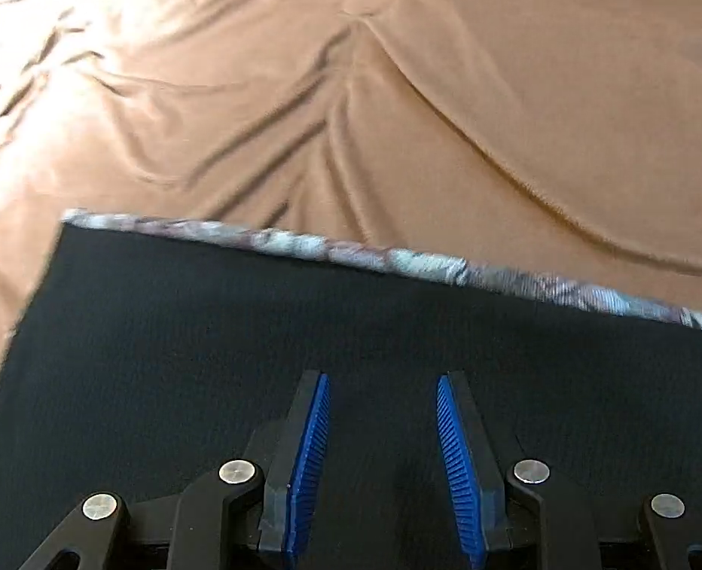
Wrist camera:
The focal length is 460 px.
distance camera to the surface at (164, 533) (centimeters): 6.7
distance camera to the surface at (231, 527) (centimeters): 6.9
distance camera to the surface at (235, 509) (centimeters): 7.2
